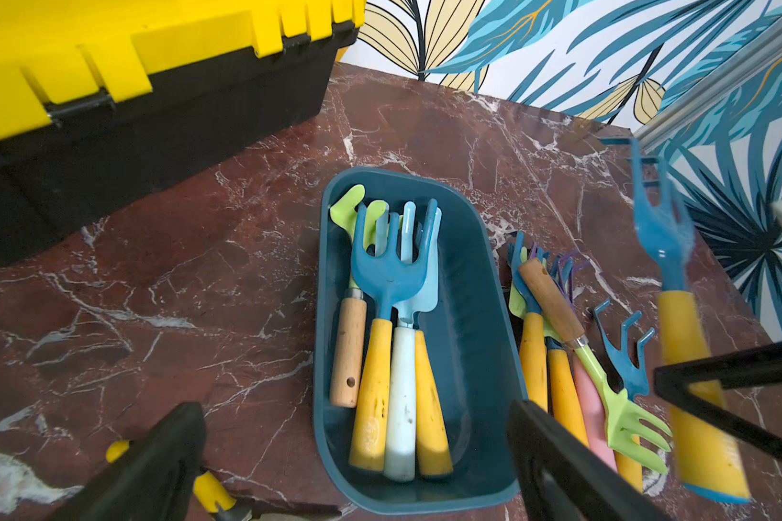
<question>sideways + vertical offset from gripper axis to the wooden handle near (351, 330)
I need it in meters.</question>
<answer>Move the gripper 0.003 m left and 0.101 m down.</answer>
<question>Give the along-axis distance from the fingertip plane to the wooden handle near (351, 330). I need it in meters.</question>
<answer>0.142 m ahead.</answer>
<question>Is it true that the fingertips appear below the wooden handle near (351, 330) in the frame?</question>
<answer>Yes.</answer>
